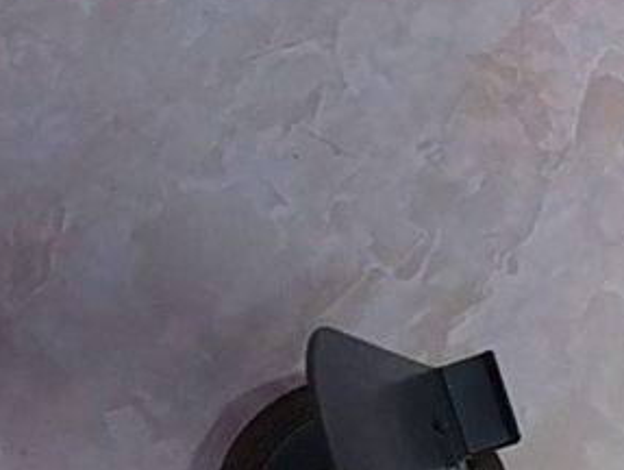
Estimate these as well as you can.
In this image, the depth of the small lip at (477, 403) is roughly 18.6 cm.
The straight-line distance between the spot at (92, 233) and the small lip at (477, 403) is 15.0 cm.
The distance between the camera and the spot at (68, 72) comes out to 28.8 cm.
The estimated depth of the spot at (403, 168) from the camera is 27.5 cm.
